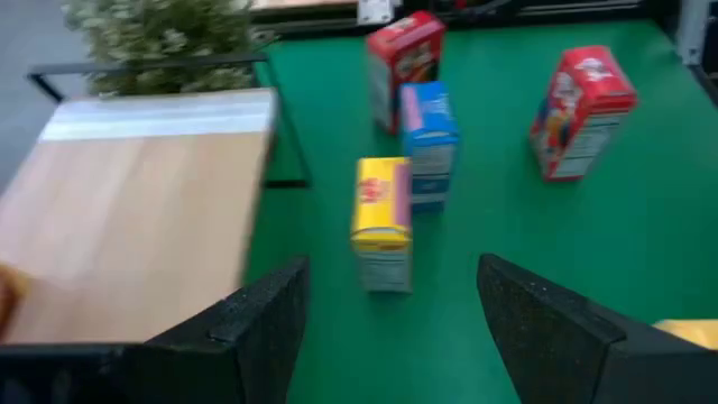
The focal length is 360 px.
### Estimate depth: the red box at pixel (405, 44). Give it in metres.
0.367 metres.

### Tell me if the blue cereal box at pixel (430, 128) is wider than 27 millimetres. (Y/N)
Y.

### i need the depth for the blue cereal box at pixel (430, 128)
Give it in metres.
I'd estimate 0.301 metres.

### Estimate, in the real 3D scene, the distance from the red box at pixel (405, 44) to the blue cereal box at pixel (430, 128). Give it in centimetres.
Around 12.0 centimetres, point to point.

